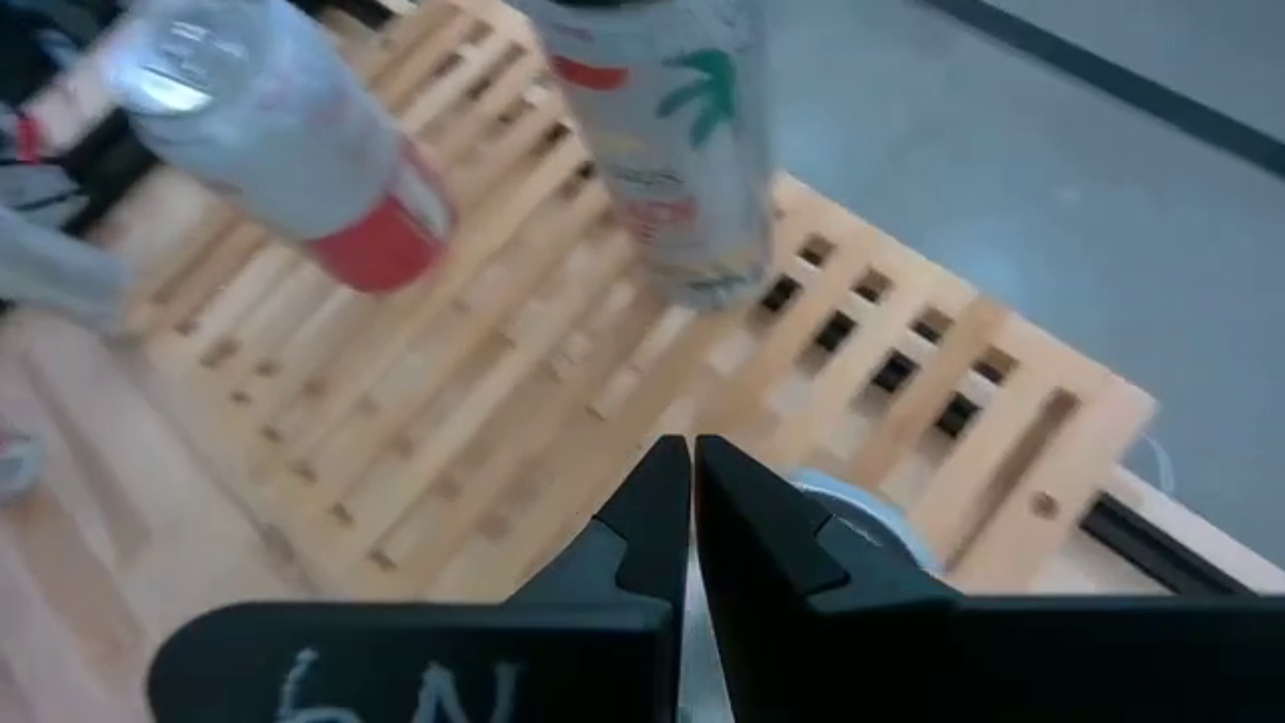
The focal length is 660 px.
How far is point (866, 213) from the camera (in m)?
1.340
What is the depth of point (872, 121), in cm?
141.3
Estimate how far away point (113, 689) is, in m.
0.438
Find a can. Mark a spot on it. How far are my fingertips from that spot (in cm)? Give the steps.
Where the fingertips would meet: pixel (702, 467), depth ≈ 10.9 cm
Can: pixel (251, 109), depth ≈ 19.2 cm
Forward = object depth − fingertip depth = 19.2 − 10.9 = 8.3 cm
Right of the fingertips ≈ -12.5 cm
Down from the fingertips ≈ -9.2 cm
Straight-line distance = √(forward² + right² + down²) = √(8.3² + (-12.5)² + (-9.2)²) = 17.6 cm
